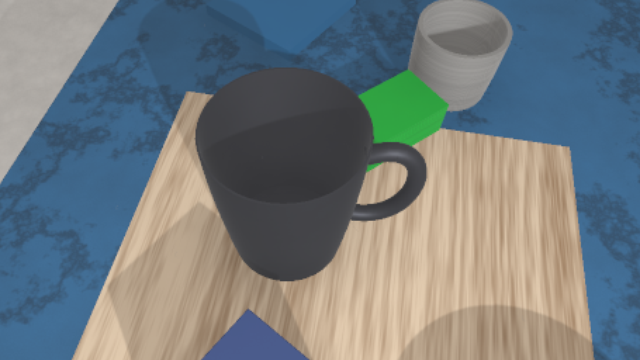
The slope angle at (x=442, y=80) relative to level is 88 degrees.
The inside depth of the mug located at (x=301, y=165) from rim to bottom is 9.4 cm.
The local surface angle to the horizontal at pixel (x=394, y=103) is 0 degrees.
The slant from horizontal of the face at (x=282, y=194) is 0 degrees.
